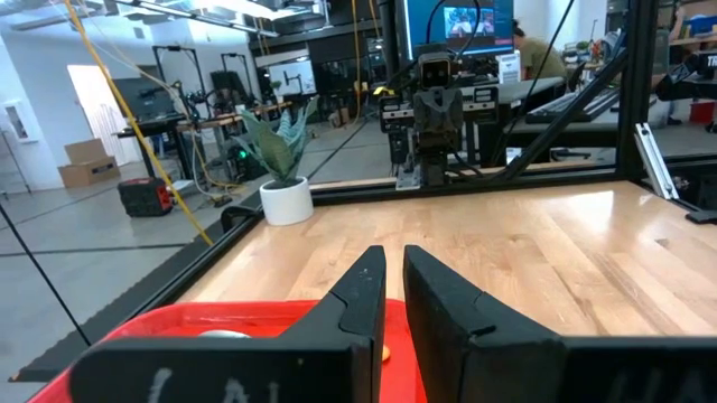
**Question:** From the camera, how far is point <504, 17>? Tell me briefly.
**Answer:** In this image, the depth of point <504, 17> is roughly 1.34 meters.

**Question:** How far does point <370, 350> lie from the point of view of this shot? Tell me briefly.
**Answer:** The distance between the lens and point <370, 350> is 0.06 meters.

**Question:** Find the depth of point <354, 187>. Tell me briefly.
**Answer:** Point <354, 187> is at a depth of 0.85 meters.

**Question:** Could you work out the distance between point <396, 320> and point <504, 17>? Tell me briefly.
**Answer:** Measured point to point, point <396, 320> and point <504, 17> are 1.35 meters apart.

**Question:** Is point <396, 320> more in the foreground than point <244, 161>? Answer yes or no.
**Answer:** yes

**Question:** From the camera, how far is point <163, 104>? Tell me briefly.
**Answer:** The distance between the lens and point <163, 104> is 4.03 meters.

**Question:** Tell me how far into the scene point <92, 204> sits, measured from the camera. Tell me briefly.
**Answer:** The camera sees point <92, 204> at a depth of 4.97 meters.

